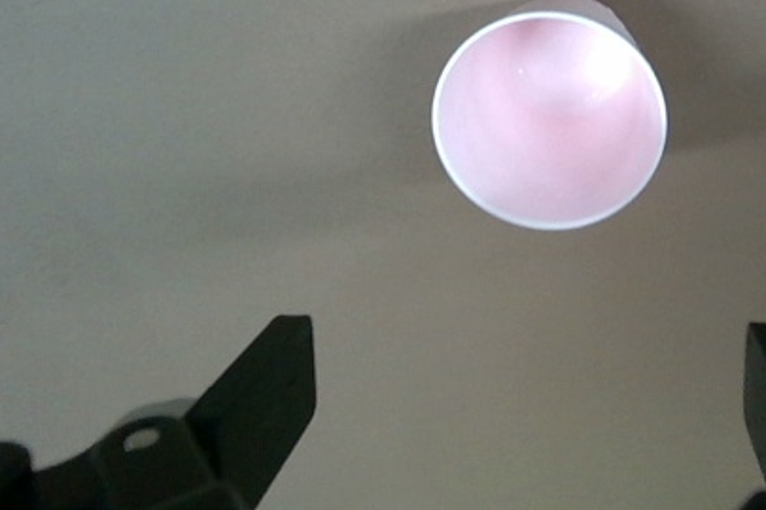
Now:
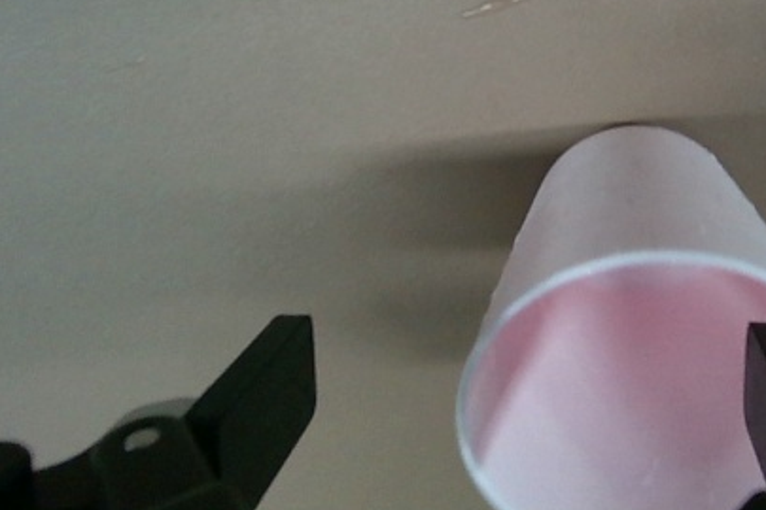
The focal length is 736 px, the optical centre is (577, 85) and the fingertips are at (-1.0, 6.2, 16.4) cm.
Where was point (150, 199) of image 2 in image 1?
[244, 71]
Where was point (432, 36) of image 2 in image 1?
out of view
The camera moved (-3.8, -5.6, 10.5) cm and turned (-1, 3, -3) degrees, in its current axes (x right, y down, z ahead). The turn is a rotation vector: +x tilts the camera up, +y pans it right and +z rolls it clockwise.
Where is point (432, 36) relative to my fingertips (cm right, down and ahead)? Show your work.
Same point in image 1: out of view, so can't triangulate
Estimated depth ≈ 20.1 cm
Right of the camera = (x − centre x) × depth ÷ focal length = (432 − 577) × 20.1 ÷ 736 = -4.0 cm
Down from the camera = (y − centre y) × depth ÷ focal length = (36 − 85) × 20.1 ÷ 736 = -1.3 cm
Offset = (right, down, depth) − fingertips = (-4.0, -1.3, 20.1) − (-1.0, 6.2, 16.4) = (-3.0, -7.5, 3.7) cm
Between the fingers? no
